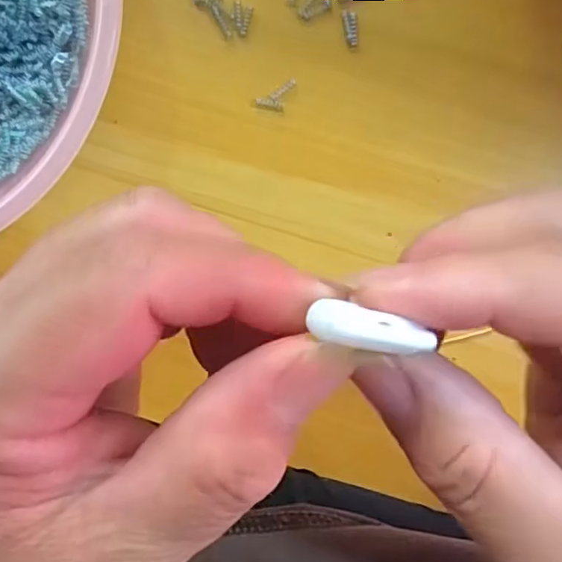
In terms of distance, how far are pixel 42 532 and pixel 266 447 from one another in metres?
0.04

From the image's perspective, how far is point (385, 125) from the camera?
22.1 centimetres

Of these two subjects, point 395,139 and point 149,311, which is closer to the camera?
point 149,311

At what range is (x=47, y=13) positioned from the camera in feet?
0.68

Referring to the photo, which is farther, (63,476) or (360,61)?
(360,61)

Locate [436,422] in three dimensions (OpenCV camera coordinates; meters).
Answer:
(0.029, 0.026, 0.103)

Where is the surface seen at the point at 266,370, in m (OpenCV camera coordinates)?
(-0.003, 0.016, 0.097)

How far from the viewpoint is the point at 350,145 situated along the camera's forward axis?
224 millimetres

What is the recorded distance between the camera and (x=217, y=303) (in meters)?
0.10

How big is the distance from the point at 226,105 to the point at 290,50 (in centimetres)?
3.4

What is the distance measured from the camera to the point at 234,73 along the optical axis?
226 millimetres

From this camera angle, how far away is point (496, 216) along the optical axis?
0.348 feet

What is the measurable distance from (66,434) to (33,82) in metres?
0.17

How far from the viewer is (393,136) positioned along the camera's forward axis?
221mm

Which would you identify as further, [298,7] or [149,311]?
[298,7]

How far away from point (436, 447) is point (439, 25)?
0.580 ft

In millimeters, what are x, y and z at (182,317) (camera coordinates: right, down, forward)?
(-17, 6, 95)

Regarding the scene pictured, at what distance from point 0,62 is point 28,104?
0.02 meters

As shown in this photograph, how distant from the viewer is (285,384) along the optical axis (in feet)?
0.32

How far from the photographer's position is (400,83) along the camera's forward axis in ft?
0.72
